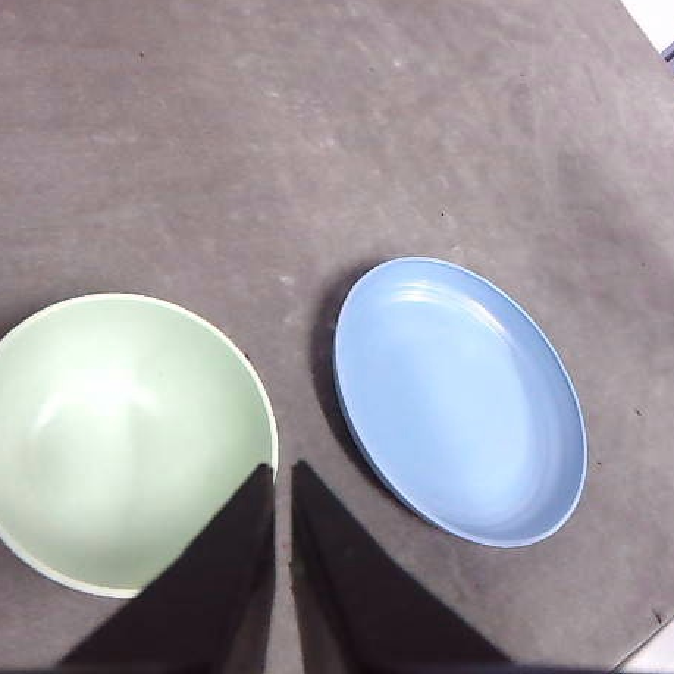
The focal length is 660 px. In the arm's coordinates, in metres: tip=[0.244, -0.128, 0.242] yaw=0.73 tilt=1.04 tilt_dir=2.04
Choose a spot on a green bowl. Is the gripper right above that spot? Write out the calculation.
Green bowl: pixel (118, 417)
Where the gripper would land: (81, 668)
Error right in the image ~ -0.004 m
Error up in the image ~ 0.112 m
Image right, in the arm's axes = (cos(yaw), sin(yaw)) = (cos(0.73), sin(0.73)) = (0.745, 0.667)
Image up, in the arm's axes = (-sin(yaw), cos(yaw)) = (-0.667, 0.745)
Move = error right * image right + error up * image up = -0.004 * (0.745, 0.667) + 0.112 * (-0.667, 0.745) = (-0.078, 0.081) m
Target = tip + move = (0.244, -0.128) + (-0.078, 0.081) = (0.166, -0.047) m
Length of the move = sqrt((-0.078)**2 + 0.081**2) = 0.112 m
Lined up (within 0.02 m)? 0.112 >= 0.02, so no
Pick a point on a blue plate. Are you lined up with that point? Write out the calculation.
Blue plate: pixel (460, 406)
Where the gripper would land: (81, 668)
Error right in the image ~ 0.223 m
Error up in the image ~ 0.171 m
Image right, in the arm's axes = (cos(yaw), sin(yaw)) = (cos(0.73), sin(0.73)) = (0.745, 0.667)
Image up, in the arm's axes = (-sin(yaw), cos(yaw)) = (-0.667, 0.745)
Move = error right * image right + error up * image up = 0.223 * (0.745, 0.667) + 0.171 * (-0.667, 0.745) = (0.052, 0.276) m
Target = tip + move = (0.244, -0.128) + (0.052, 0.276) = (0.296, 0.148) m
Length of the move = sqrt(0.052**2 + 0.276**2) = 0.281 m
Lined up (within 0.02 m)? 0.281 >= 0.02, so no
